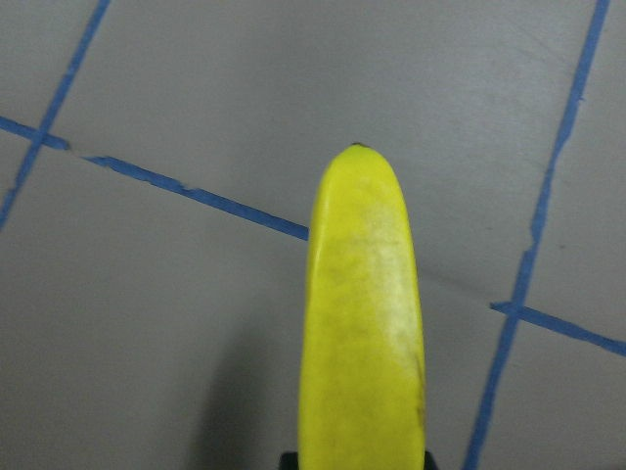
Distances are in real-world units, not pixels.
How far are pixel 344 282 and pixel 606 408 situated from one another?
28.8 centimetres

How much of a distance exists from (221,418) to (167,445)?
1.68 inches

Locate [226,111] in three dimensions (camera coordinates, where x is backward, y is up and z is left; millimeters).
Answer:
(-369, 100, 72)

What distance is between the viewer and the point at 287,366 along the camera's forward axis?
1.085 feet

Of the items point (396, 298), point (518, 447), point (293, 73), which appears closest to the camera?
point (396, 298)

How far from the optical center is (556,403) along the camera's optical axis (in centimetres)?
31.8

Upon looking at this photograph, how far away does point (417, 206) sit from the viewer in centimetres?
34.8

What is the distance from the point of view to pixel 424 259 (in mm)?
341

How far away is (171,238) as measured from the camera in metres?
0.352

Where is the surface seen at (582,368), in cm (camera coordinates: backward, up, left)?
(-32.2, -9.6, -19.1)

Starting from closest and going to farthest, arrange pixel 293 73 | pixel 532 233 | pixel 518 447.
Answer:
pixel 518 447, pixel 532 233, pixel 293 73

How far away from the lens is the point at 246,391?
329mm

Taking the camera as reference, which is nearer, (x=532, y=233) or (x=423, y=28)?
(x=532, y=233)

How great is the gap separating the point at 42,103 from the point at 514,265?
40.1 cm

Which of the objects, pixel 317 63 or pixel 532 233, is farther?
pixel 317 63

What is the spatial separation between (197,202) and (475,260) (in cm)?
21.9

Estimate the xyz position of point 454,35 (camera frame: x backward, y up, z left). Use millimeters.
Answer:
(-373, 163, -115)

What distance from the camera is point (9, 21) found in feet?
1.286

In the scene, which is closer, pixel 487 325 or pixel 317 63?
pixel 487 325

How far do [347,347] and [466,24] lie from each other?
34.0 centimetres

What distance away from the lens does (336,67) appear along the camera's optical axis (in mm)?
372

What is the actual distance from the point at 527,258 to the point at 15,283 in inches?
15.45

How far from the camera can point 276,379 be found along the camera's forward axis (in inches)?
12.97
